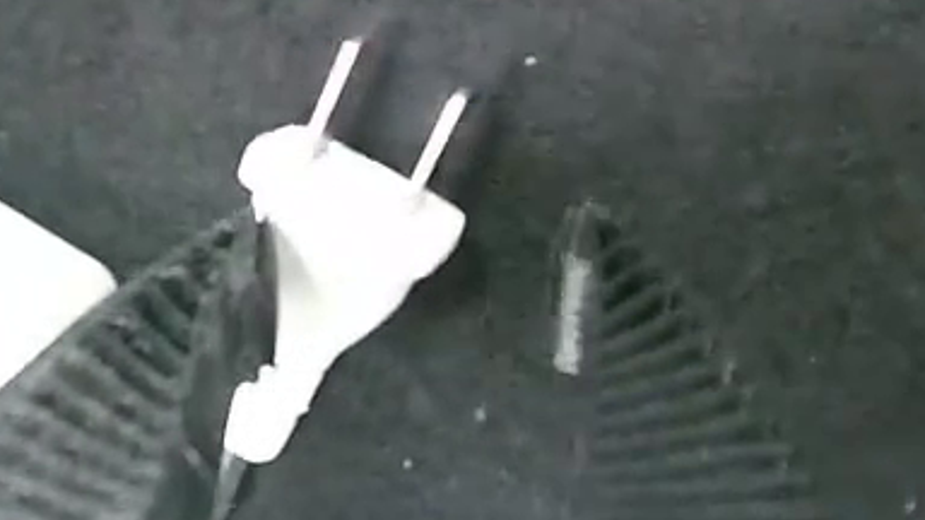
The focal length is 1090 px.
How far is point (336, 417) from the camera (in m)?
0.130
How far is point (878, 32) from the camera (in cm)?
11.3
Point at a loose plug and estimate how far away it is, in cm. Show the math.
Location: (345, 225)
Opposite edges: (239, 180), (392, 312)
Size in pixels = sqrt((392 - 239)^2 + (312 - 180)^2) = 202 px
Physical size ≈ 2.3 cm
Distance = focal length * physical size / size in pixels = 1090 * 2.3 / 202 = 12.4 cm
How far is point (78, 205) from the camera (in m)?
0.129
